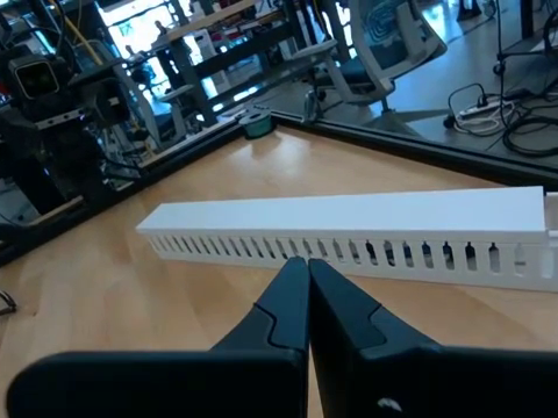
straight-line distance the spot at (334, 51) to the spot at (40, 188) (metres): 1.5
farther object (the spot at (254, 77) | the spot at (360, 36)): spot at (254, 77)
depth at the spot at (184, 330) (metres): 0.4
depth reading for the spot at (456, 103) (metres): 2.3
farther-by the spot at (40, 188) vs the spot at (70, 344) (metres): 0.6
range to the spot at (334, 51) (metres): 1.9
